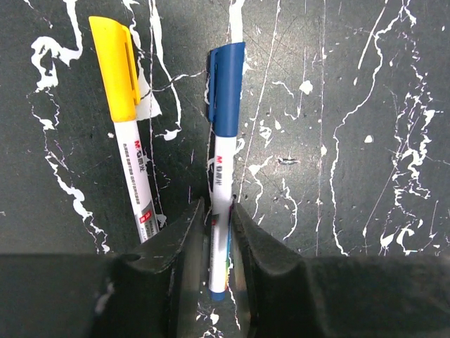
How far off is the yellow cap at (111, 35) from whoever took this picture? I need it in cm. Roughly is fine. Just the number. 11
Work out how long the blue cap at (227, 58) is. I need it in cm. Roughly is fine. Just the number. 4
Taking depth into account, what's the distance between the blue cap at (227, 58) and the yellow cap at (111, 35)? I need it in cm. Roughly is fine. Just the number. 5
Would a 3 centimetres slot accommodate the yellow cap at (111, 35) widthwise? Yep.
